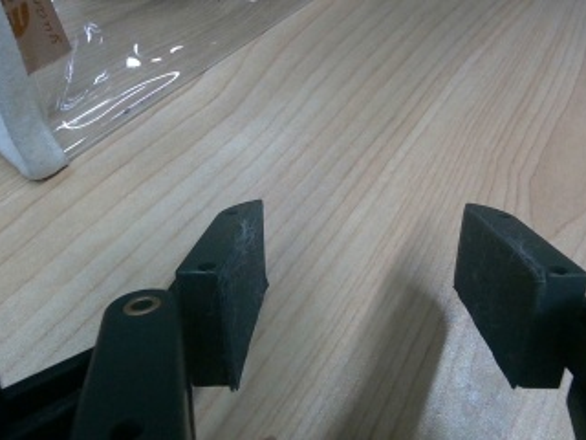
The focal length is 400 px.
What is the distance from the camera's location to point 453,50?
0.553 feet

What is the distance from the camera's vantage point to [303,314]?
0.11 meters

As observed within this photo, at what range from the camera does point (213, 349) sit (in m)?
0.07

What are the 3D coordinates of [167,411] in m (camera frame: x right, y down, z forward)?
(-0.014, 0.022, 0.046)

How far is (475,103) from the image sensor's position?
15.2 centimetres

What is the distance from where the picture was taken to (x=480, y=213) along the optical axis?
3.38 inches

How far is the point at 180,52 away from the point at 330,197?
0.08 metres

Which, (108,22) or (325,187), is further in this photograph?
(108,22)

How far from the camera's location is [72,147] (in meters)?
0.13

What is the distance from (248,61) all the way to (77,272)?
0.315ft

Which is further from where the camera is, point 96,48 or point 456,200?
point 96,48

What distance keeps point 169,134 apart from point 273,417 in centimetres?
9.1

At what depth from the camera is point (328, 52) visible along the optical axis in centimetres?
16.1

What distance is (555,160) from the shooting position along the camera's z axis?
14.0 centimetres

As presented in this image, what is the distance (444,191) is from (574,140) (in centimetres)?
6.5

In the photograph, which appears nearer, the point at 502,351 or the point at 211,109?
the point at 502,351

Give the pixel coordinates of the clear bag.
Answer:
(134, 68)

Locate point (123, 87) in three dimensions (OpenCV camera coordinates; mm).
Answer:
(-58, -46, 143)
